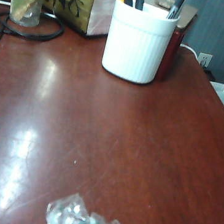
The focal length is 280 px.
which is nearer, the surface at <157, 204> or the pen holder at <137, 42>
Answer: the surface at <157, 204>
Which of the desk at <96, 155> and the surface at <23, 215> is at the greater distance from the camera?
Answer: the desk at <96, 155>
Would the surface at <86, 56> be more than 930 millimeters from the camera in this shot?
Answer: no
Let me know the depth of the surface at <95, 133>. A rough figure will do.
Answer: 30 centimeters
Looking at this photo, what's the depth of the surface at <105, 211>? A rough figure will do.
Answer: 23 centimeters
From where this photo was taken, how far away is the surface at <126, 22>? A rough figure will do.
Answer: 37 centimeters
